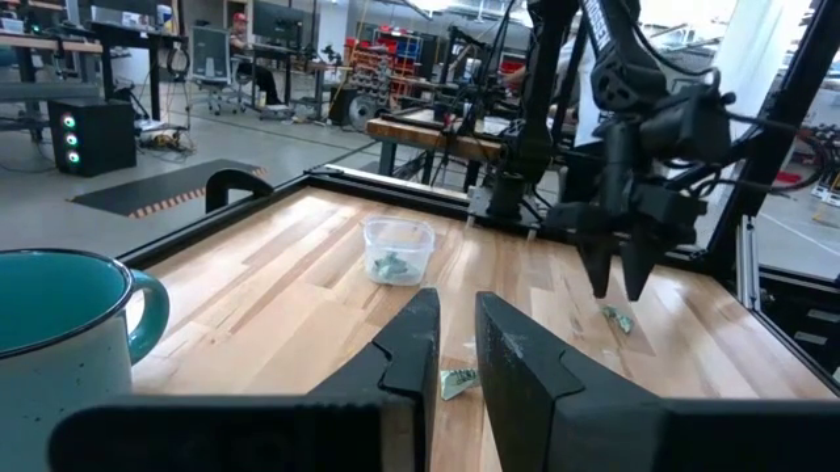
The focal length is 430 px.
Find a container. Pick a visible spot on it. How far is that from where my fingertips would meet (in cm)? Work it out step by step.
Where the fingertips would meet: pixel (463, 314), depth ≈ 11.0 cm
Container: pixel (395, 270), depth ≈ 49.5 cm
Ahead = object depth − fingertip depth = 49.5 − 11.0 = 38.5 cm
Right of the fingertips ≈ -4.2 cm
Down from the fingertips ≈ 1.6 cm
Total distance = √(ahead² + right² + down²) = √(38.5² + (-4.2)² + 1.6²) = 38.8 cm
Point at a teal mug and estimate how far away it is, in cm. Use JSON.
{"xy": [71, 349], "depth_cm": 21.0}
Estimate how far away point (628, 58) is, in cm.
49.8
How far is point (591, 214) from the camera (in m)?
0.456
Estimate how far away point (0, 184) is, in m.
2.560
